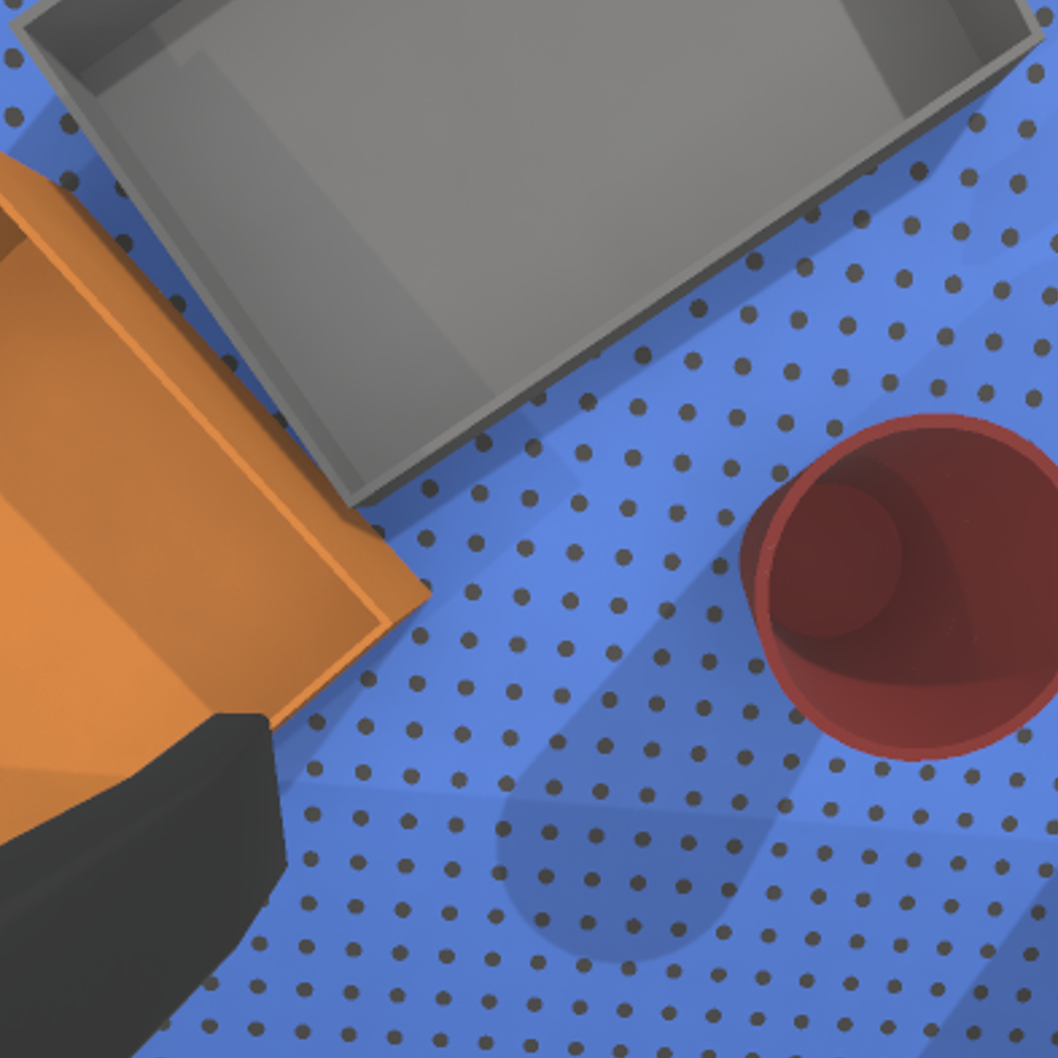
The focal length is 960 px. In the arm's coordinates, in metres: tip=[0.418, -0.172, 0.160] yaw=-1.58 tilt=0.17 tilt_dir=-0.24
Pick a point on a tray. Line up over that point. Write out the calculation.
Tray: at (502, 119)
Where the gripper would land: (629, 600)
Error right in the picture ≈ -0.038 m
Error up in the picture ≈ 0.139 m
Picture right, in the arm's axes = (cos(yaw), sin(yaw)) = (cos(-1.58), sin(-1.58)) = (-0.009, -1.000)
Picture up, in the arm's axes = (-sin(yaw), cos(yaw)) = (1.000, -0.009)
Move = error right * picture right + error up * picture up = -0.038 * (-0.009, -1.000) + 0.139 * (1.000, -0.009) = (0.139, 0.037) m
Goal = tip + move = (0.418, -0.172) + (0.139, 0.037) = (0.557, -0.135) m
Distance to move = sqrt(0.139^2 + 0.037^2) = 0.144 m
Lined up before the move (within 0.02 m)? 0.144 >= 0.02, so no
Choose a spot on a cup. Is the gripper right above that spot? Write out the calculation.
Cup: at (922, 585)
Where the gripper would land: (629, 600)
Error right in the picture ≈ 0.087 m
Error up in the picture ≈ 0.007 m
Picture right, in the arm's axes = (cos(yaw), sin(yaw)) = (cos(-1.58), sin(-1.58)) = (-0.009, -1.000)
Picture up, in the arm's axes = (-sin(yaw), cos(yaw)) = (1.000, -0.009)
Move = error right * picture right + error up * picture up = 0.087 * (-0.009, -1.000) + 0.007 * (1.000, -0.009) = (0.006, -0.087) m
Goal = tip + move = (0.418, -0.172) + (0.006, -0.087) = (0.424, -0.259) m
Distance to move = sqrt(0.006^2 + (-0.087)^2) = 0.087 m
Lined up (within 0.02 m)? 0.087 >= 0.02, so no
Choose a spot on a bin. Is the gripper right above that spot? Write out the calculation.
Bin: at (74, 518)
Where the gripper would land: (629, 600)
Error right in the picture ≈ -0.168 m
Error up in the picture ≈ 0.024 m
Picture right, in the arm's axes = (cos(yaw), sin(yaw)) = (cos(-1.58), sin(-1.58)) = (-0.009, -1.000)
Picture up, in the arm's axes = (-sin(yaw), cos(yaw)) = (1.000, -0.009)
Move = error right * picture right + error up * picture up = -0.168 * (-0.009, -1.000) + 0.024 * (1.000, -0.009) = (0.026, 0.168) m
Goal = tip + move = (0.418, -0.172) + (0.026, 0.168) = (0.444, -0.004) m
Distance to move = sqrt(0.026^2 + 0.168^2) = 0.170 m
Lined up (within 0.02 m)? 0.170 >= 0.02, so no
